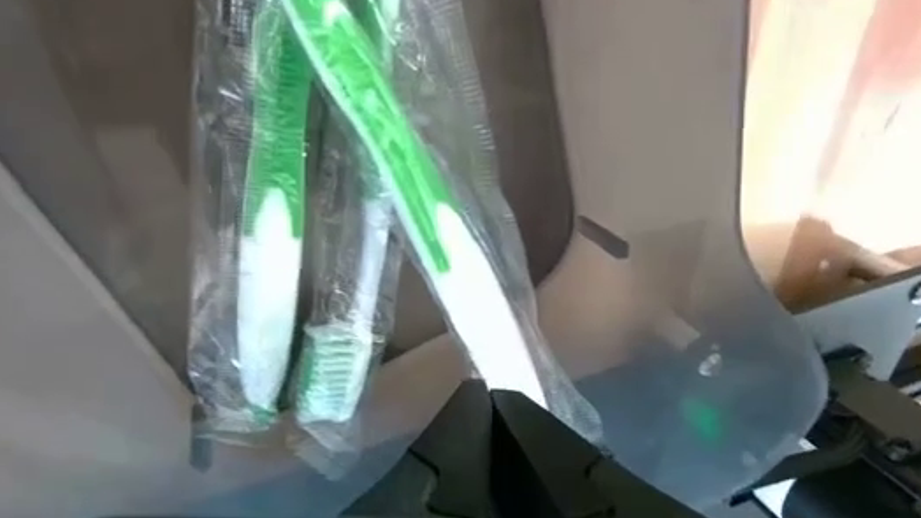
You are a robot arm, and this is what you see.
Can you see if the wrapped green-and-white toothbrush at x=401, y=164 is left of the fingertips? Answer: yes
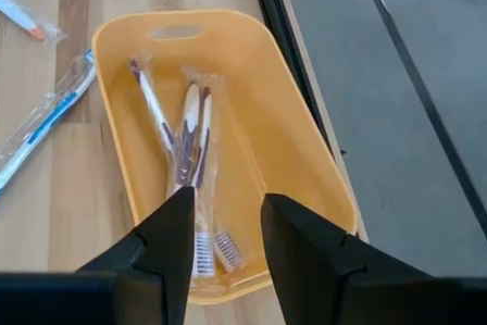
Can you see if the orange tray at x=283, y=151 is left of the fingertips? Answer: no
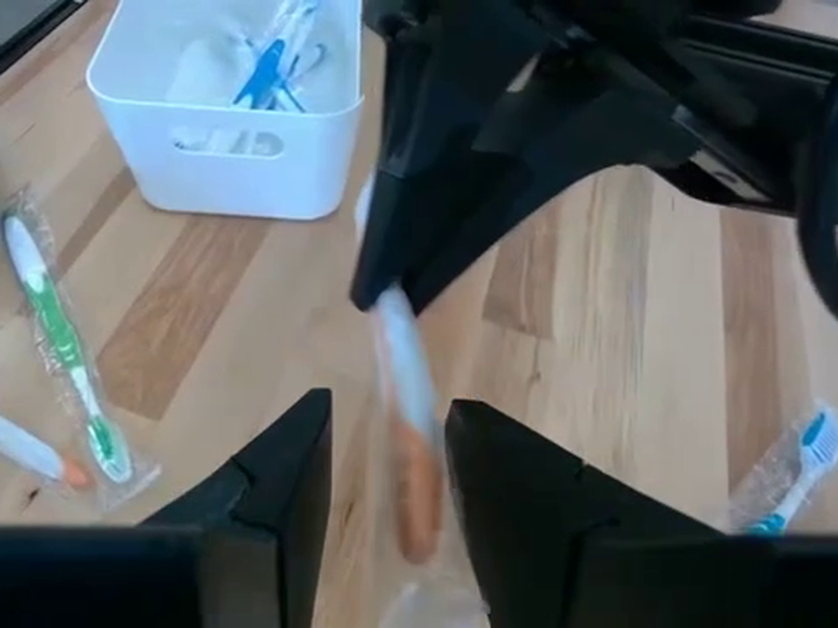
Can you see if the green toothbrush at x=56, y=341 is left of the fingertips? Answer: yes
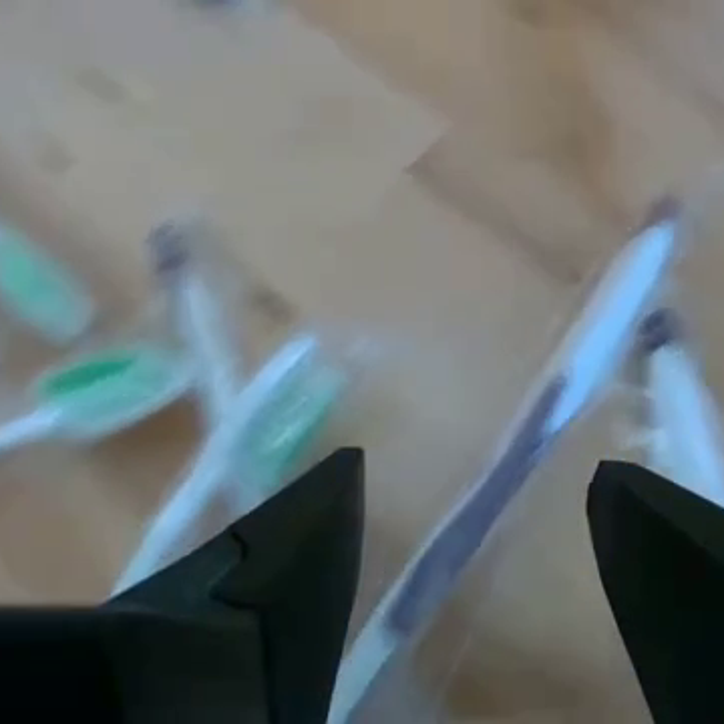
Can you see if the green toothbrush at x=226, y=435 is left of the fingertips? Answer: yes
